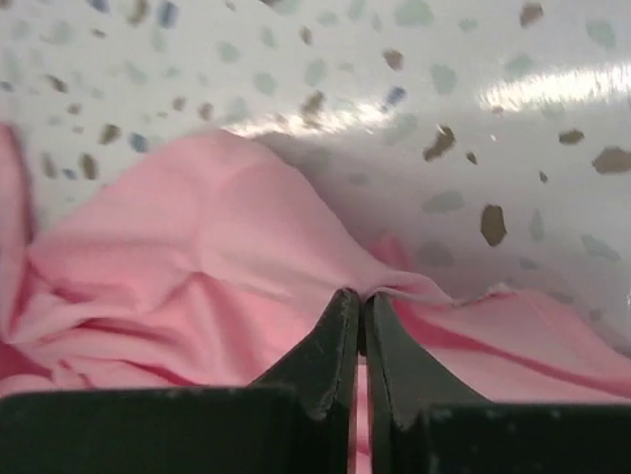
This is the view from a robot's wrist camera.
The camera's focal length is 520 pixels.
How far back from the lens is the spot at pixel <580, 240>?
22.5 centimeters
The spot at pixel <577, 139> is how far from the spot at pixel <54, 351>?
36.0 centimeters
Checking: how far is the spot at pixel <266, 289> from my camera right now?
28.3 centimeters
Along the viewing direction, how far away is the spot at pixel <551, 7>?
21.6 centimeters
